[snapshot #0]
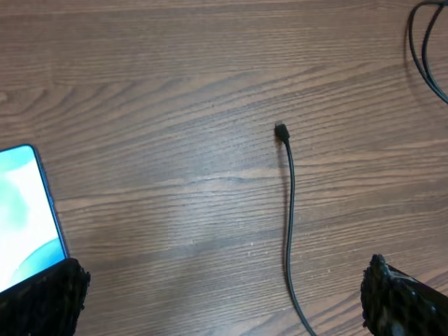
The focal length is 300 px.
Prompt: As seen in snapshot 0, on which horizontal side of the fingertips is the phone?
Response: left

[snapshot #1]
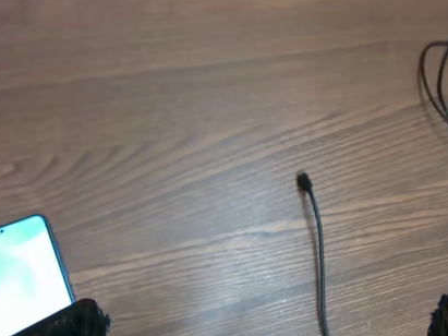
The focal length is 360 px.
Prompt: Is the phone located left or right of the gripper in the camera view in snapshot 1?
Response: left

